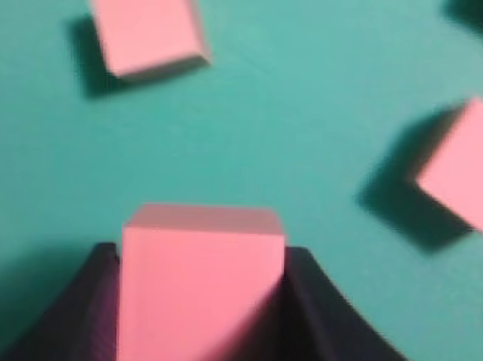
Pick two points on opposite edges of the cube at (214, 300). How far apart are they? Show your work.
Actual span: about 2.8 cm
Endpoints: (120, 296), (278, 304)
Span in pixels = sqrt((278 - 120)^2 + (304 - 296)^2) = 158 px
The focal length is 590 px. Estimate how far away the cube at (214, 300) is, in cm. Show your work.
Distance = focal length * actual span / span in pixels = 590 * 2.8 / 158 = 10.5 cm
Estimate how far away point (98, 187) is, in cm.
22.5
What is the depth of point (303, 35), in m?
0.214
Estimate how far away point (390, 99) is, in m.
0.210
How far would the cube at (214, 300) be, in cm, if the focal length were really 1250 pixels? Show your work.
Distance = focal length * actual span / span in pixels = 1250 * 2.8 / 158 = 22.2 cm
